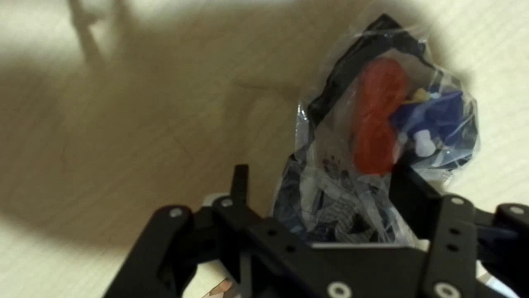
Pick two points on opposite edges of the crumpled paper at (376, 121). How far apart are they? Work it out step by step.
Physical span ≈ 5.7 cm
Opposite edges: (368, 174), (387, 58)
Apparent span = √((387 - 368)² + (174 - 58)²) = 118 px
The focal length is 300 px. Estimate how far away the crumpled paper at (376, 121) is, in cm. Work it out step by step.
Distance from the camera = focal length · physical span / apparent span = 300 · 5.7 / 118 = 14.5 cm
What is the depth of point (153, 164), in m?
0.221
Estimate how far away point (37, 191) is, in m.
0.239
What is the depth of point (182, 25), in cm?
18.4
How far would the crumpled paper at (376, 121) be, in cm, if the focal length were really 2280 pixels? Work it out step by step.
Distance from the camera = focal length · physical span / apparent span = 2280 · 5.7 / 118 = 110.1 cm
